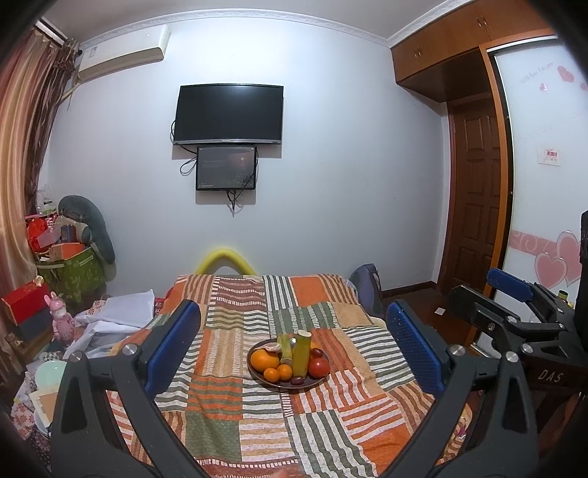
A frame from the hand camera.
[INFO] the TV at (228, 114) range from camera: 4.2 ft.
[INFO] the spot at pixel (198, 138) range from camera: 4.2 ft.
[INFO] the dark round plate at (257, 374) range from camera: 1.4 ft.
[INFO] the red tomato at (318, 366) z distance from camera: 1.4 ft.
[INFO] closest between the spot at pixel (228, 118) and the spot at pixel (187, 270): The spot at pixel (228, 118).
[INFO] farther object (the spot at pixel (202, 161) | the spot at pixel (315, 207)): The spot at pixel (315, 207).
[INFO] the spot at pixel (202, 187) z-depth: 4.4 ft.
